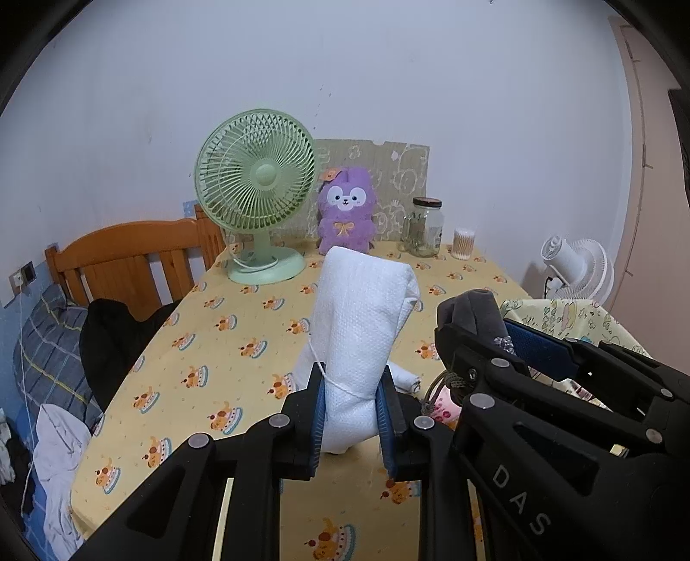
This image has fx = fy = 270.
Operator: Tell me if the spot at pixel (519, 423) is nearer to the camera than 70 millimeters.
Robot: Yes.
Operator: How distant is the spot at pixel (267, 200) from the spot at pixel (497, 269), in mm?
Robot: I get 555 millimeters.
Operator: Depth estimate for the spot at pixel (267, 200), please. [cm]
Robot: I'd estimate 40.3 centimeters.
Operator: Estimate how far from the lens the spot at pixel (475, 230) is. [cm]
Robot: It's roughly 74.0 centimeters from the lens.
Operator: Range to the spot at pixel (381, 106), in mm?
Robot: The camera is 549 millimeters from the spot at pixel (381, 106).
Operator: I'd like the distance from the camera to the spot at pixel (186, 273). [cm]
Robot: Somewhere near 71.0 centimeters.
